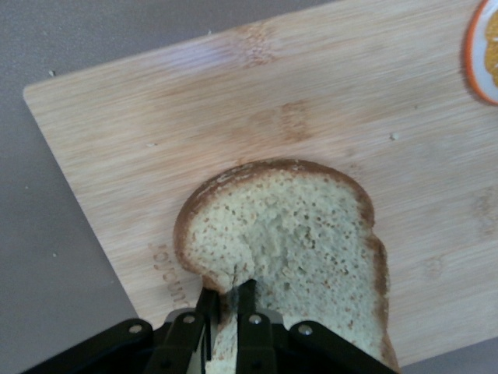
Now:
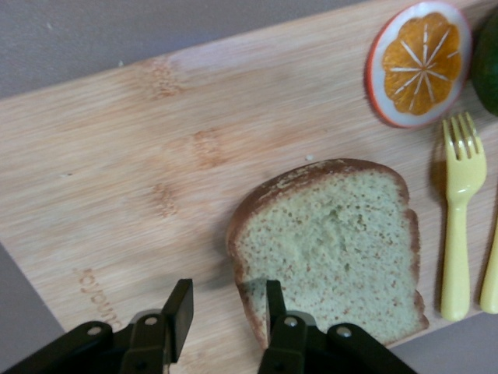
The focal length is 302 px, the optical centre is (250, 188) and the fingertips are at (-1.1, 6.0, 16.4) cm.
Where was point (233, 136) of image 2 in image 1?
[321, 110]
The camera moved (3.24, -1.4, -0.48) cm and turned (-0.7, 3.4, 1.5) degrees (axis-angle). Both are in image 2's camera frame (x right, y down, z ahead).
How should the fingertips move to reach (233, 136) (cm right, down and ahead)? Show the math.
Match in image 1: (321, 110)
Lens distortion: small
Without the rotation = (321, 110) rotated by (0.7, -3.4, -1.5) degrees = (300, 105)
Disparity in x = 300 − 233 = 67 px
Pixels from centre = 300 − 250 = 50 px
Depth = (focal length × move right − pixels from centre × move ahead) ÷ disparity = (302 × 3.24 − 50 × (-0.48)) ÷ 67 = (978.48 − (-24)) ÷ 67 = 1002.48 ÷ 67 = 15.0 cm
Right of the camera = (x − centre x) × depth ÷ focal length = (233 − 250) × 15.0 ÷ 302 = -0.8 cm
Down from the camera = (y − centre y) × depth ÷ focal length = (136 − 188) × 15.0 ÷ 302 = -2.6 cm
Offset = (right, down, depth) − fingertips = (-0.8, -2.6, 15.0) − (-1.1, 6.0, 16.4) = (0.3, -8.6, -1.4) cm
Would closing now pinch that exact spot? no
